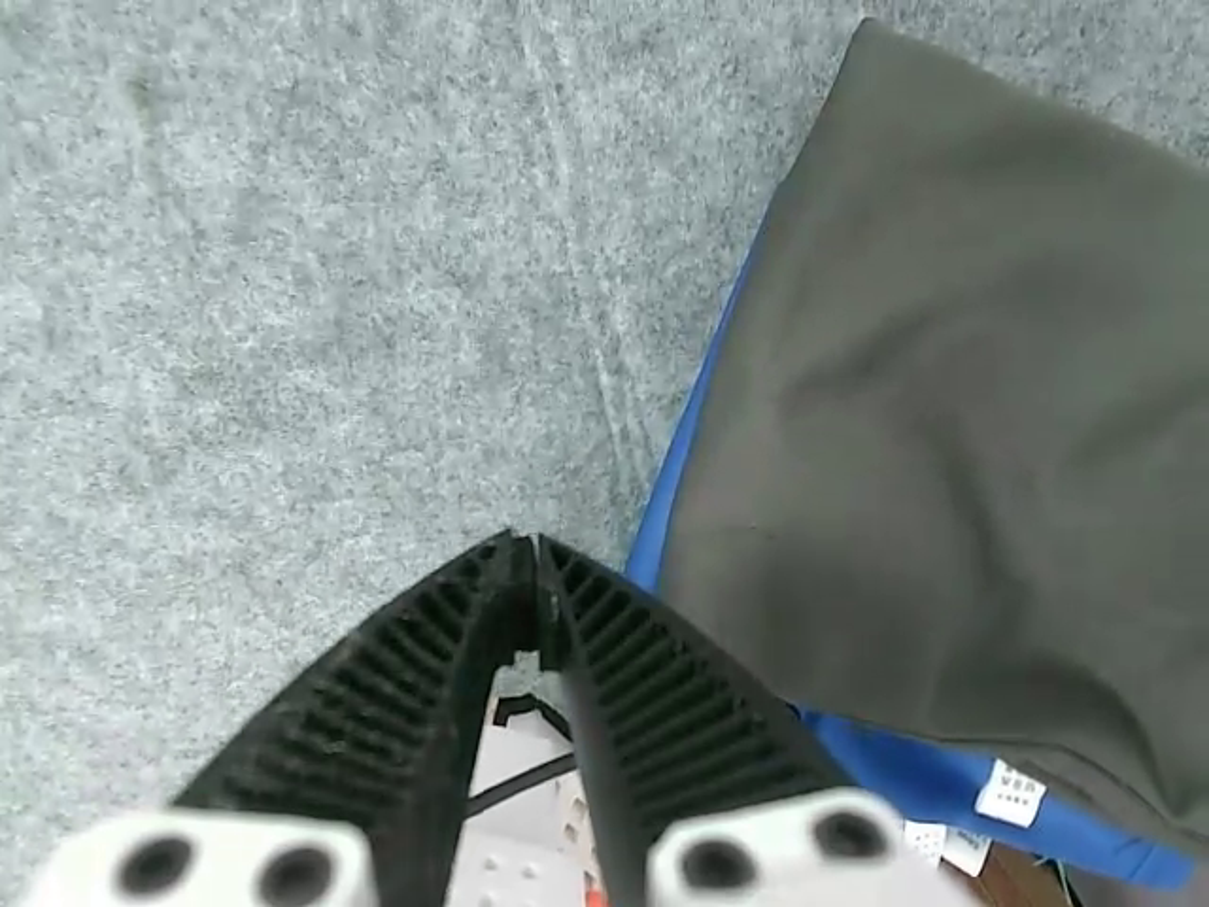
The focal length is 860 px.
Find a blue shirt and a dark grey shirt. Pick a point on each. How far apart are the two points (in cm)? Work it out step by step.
Blue shirt: pixel (907, 758), depth ≈ 21.9 cm
Dark grey shirt: pixel (945, 418), depth ≈ 19.1 cm
Difference in the image plane ≈ 8.6 cm
Depth difference = 21.9 - 19.1 = 2.8 cm
Straight-line distance = √(difference in the image plane² + depth difference²) = √(8.6² + 2.8²) = 9.0 cm
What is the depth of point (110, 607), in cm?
25.2
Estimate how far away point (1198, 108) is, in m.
0.219
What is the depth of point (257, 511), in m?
0.244
